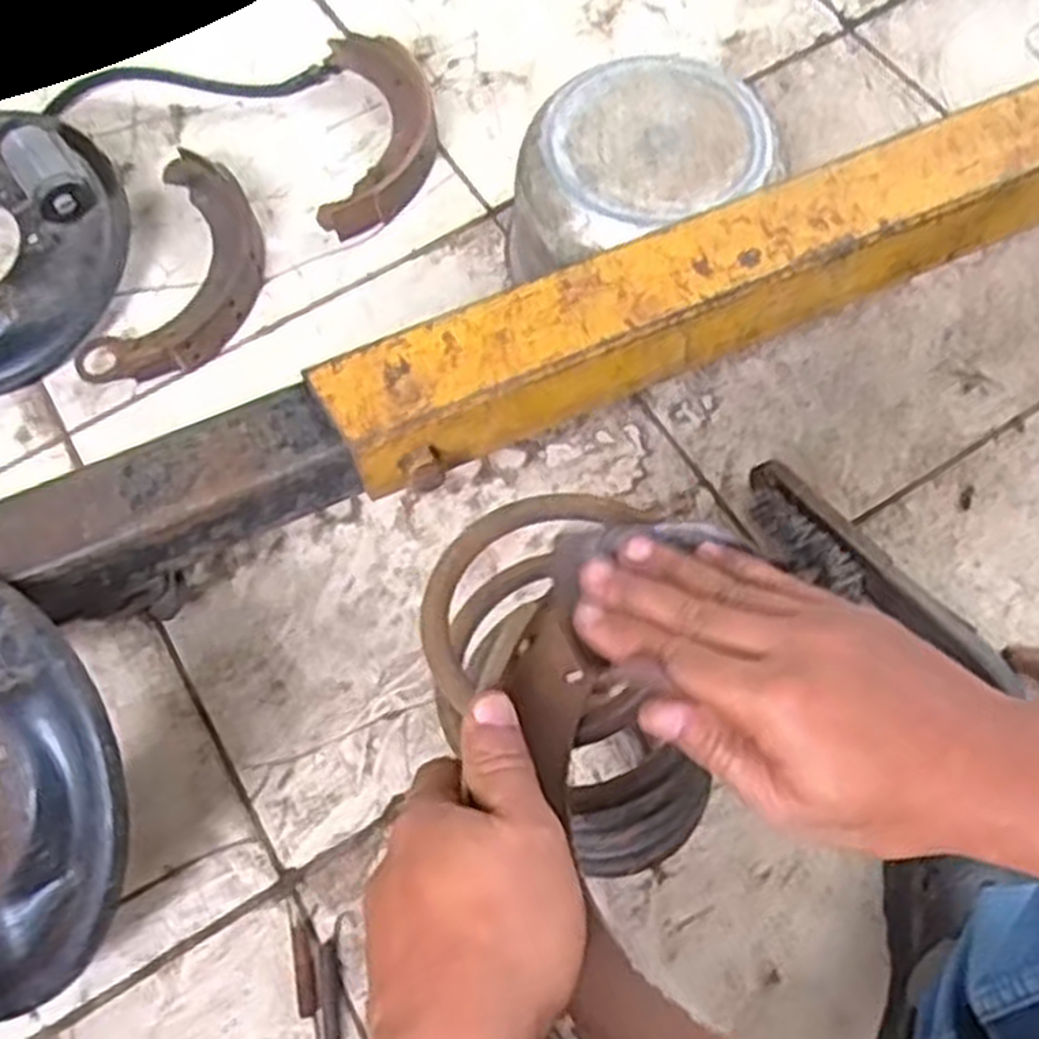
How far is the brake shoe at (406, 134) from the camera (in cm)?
93.0
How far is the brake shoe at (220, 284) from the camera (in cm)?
87.2
